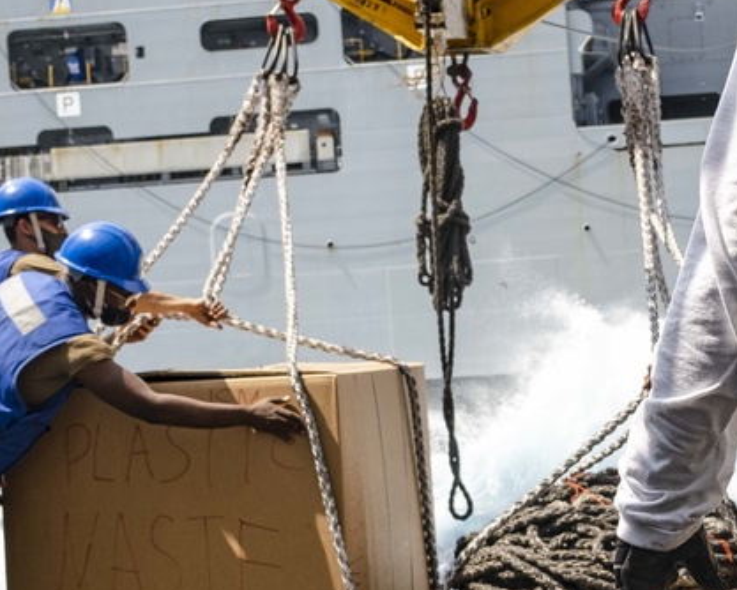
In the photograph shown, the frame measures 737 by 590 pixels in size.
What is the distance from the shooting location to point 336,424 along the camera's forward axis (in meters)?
4.94

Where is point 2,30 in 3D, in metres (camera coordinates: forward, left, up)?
(20.79, 4.74, 3.47)

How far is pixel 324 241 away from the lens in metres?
19.6

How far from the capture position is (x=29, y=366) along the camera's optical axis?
16.3 feet

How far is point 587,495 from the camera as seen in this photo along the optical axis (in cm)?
546

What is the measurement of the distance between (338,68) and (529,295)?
12.3ft

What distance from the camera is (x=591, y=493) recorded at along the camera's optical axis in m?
5.50

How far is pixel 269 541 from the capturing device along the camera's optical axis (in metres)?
4.95

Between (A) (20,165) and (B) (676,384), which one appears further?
(A) (20,165)

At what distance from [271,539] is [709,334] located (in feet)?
10.6

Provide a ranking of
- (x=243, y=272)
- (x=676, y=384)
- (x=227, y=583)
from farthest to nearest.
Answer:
(x=243, y=272) > (x=227, y=583) > (x=676, y=384)

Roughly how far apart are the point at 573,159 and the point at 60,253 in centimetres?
1412

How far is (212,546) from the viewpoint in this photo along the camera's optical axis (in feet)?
16.5

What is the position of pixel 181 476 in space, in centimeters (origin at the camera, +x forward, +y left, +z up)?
(505, 59, -58)

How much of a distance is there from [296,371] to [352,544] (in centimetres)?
58

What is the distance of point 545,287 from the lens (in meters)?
19.1

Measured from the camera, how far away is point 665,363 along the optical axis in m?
1.93

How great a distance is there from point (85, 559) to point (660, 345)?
356 cm

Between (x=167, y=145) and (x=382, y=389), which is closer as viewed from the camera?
(x=382, y=389)

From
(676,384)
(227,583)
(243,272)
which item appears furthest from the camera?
(243,272)

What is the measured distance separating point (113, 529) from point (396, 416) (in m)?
1.09

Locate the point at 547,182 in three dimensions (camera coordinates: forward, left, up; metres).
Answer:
(19.05, -2.22, 1.40)

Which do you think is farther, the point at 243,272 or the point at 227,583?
the point at 243,272
